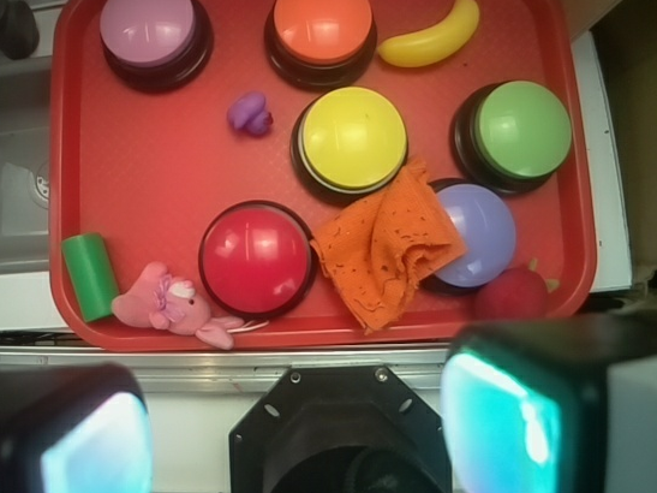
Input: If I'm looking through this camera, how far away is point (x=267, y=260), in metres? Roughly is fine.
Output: Roughly 0.26 metres.
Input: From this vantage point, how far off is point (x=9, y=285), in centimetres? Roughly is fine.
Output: I'd estimate 28 centimetres.
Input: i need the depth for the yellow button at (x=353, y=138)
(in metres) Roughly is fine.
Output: It's roughly 0.27 metres from the lens.
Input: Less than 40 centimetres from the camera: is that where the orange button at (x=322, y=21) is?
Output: Yes
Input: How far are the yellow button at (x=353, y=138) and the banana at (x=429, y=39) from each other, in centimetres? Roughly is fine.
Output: They're about 10 centimetres apart.
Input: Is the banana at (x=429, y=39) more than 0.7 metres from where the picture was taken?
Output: No
